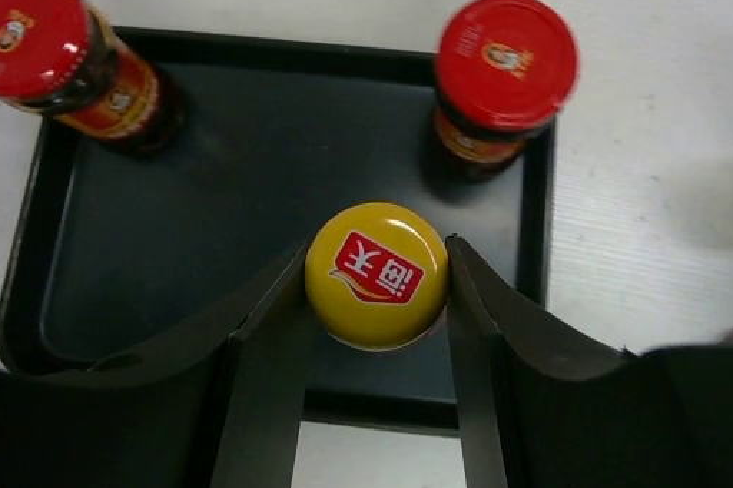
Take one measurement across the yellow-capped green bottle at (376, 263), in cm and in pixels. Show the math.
Real span ≈ 3.3 cm
Endpoints: (376, 202), (376, 351)
Span in pixels = 351 − 202 = 149 px
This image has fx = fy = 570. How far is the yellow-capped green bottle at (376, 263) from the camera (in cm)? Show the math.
Distance = focal length × real span / span in pixels = 570 × 3.3 / 149 = 12.6 cm
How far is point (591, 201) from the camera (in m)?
0.382
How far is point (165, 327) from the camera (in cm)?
37.0
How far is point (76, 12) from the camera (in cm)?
26.7
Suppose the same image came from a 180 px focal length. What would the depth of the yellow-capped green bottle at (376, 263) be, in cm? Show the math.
Distance = focal length × real span / span in pixels = 180 × 3.3 / 149 = 4.0 cm
